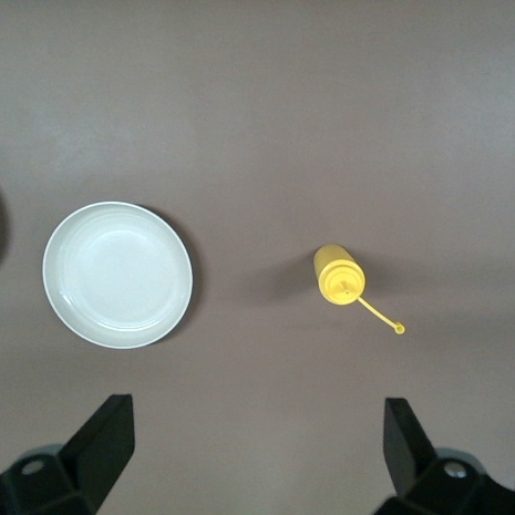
- Estimate the camera's range to the yellow squeeze bottle.
- 435 millimeters
- Quick one: is the yellow squeeze bottle leftward of the tool tip? (yes/no)
- no
